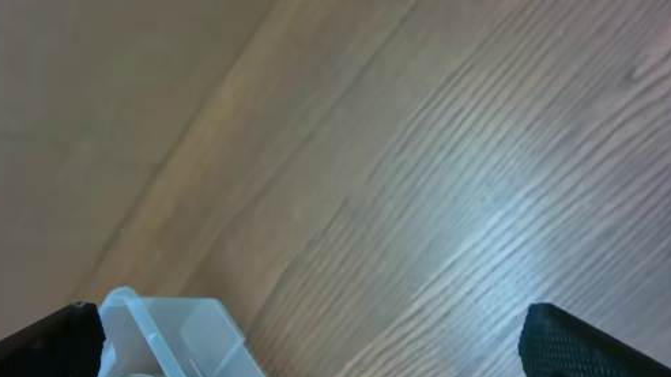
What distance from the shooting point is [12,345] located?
7.2cm

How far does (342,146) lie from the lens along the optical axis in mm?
487

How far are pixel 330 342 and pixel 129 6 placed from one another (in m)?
0.41

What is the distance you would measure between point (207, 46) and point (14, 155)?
0.26 meters

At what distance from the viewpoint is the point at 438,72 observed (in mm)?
444

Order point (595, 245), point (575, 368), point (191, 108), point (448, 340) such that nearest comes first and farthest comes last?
1. point (575, 368)
2. point (595, 245)
3. point (448, 340)
4. point (191, 108)

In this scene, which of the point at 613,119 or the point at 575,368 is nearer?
the point at 575,368

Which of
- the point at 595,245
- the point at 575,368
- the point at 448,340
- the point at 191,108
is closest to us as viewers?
the point at 575,368

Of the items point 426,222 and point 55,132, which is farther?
point 55,132

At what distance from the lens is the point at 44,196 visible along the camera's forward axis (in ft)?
1.74

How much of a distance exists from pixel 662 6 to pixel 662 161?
126 mm

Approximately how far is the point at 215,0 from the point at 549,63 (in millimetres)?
363

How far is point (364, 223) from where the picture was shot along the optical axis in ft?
1.52

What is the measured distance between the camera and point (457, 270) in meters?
0.41

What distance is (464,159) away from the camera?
42.3cm

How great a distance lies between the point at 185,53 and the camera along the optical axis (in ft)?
1.72

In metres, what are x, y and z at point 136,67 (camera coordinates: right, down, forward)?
(-0.232, -0.141, 0.493)

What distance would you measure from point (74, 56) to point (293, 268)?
32.7 centimetres

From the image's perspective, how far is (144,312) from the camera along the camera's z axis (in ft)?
1.37

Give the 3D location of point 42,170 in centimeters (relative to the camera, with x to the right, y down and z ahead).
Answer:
(-35.2, -2.1, 50.5)

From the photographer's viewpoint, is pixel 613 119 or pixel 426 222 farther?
pixel 426 222

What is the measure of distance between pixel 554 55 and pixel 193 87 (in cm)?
41.7

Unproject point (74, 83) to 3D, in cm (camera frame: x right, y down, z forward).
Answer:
(-28.6, -11.5, 45.7)
